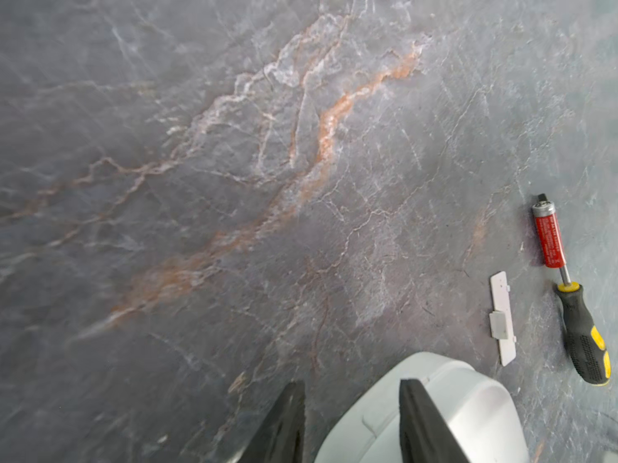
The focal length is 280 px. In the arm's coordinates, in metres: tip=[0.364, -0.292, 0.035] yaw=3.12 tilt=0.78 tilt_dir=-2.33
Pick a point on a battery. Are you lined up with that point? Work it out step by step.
Battery: pixel (550, 234)
Spot straight below the gripper: (318, 378)
Offset right in the picture ≈ 0.187 m
Offset up in the picture ≈ 0.064 m
Picture right, in the arm's axes = (cos(yaw), sin(yaw)) = (cos(3.12), sin(3.12)) = (-1.000, 0.022)
Picture up, in the arm's axes = (-sin(yaw), cos(yaw)) = (-0.022, -1.000)
Move = offset right × picture right + offset up × picture up = 0.187 × (-1.000, 0.022) + 0.064 × (-0.022, -1.000) = (-0.188, -0.060) m
Goal = tip + move = (0.364, -0.292) + (-0.188, -0.060) = (0.176, -0.352) m
Distance to move = √((-0.188)² + (-0.060)²) = 0.197 m
Lined up (within 0.02 m)? 0.197 ≥ 0.02, so no
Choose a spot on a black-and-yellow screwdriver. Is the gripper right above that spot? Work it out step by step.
Black-and-yellow screwdriver: pixel (583, 340)
Spot straight below the gripper: (318, 378)
Offset right in the picture ≈ 0.231 m
Offset up in the picture ≈ -0.015 m (measured parallel to the ground, though from here the point appears above the landing spot)
Picture right, in the arm's axes = (cos(yaw), sin(yaw)) = (cos(3.12), sin(3.12)) = (-1.000, 0.022)
Picture up, in the arm's axes = (-sin(yaw), cos(yaw)) = (-0.022, -1.000)
Move = offset right × picture right + offset up × picture up = 0.231 × (-1.000, 0.022) + (-0.015) × (-0.022, -1.000) = (-0.231, 0.020) m
Goal = tip + move = (0.364, -0.292) + (-0.231, 0.020) = (0.133, -0.272) m
Distance to move = √((-0.231)² + 0.020²) = 0.232 m
Lined up (within 0.02 m)? 0.232 ≥ 0.02, so no
